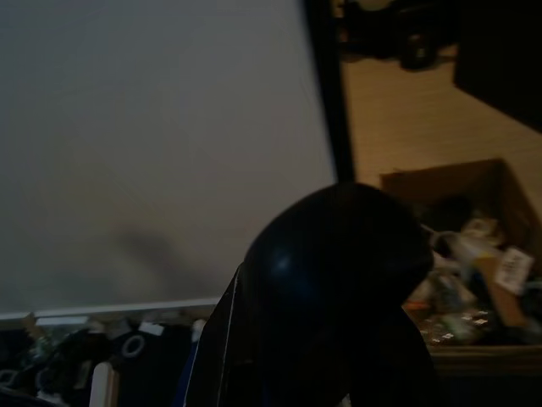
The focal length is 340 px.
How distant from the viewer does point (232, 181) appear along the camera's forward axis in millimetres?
503

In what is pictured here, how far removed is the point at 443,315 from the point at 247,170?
1.629 feet

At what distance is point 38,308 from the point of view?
90.9 centimetres

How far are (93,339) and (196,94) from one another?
0.822 meters

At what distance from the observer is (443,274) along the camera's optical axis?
72.2 cm

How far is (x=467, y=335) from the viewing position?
0.614 metres

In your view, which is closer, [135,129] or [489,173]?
[135,129]

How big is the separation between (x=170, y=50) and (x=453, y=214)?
781 mm

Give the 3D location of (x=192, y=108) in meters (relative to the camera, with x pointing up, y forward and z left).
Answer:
(0.108, 0.404, 0.092)

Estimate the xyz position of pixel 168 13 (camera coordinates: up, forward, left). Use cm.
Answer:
(17.5, 31.6, 9.5)

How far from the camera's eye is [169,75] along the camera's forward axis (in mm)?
369

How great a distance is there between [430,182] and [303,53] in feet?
2.050

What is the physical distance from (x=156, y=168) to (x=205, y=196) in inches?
3.41

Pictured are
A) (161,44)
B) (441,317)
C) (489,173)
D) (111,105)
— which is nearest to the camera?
(161,44)

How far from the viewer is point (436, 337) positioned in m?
0.632

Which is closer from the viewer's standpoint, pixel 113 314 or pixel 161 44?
pixel 161 44

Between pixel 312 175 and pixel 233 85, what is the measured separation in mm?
178

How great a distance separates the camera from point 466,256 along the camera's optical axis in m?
0.713

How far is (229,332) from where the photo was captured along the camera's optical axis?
74 mm

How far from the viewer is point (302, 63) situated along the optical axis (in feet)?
1.156

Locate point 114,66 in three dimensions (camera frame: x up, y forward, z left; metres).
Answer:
(0.143, 0.363, 0.166)

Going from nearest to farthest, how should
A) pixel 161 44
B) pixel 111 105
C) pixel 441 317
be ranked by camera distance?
pixel 161 44
pixel 111 105
pixel 441 317

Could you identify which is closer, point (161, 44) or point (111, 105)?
point (161, 44)
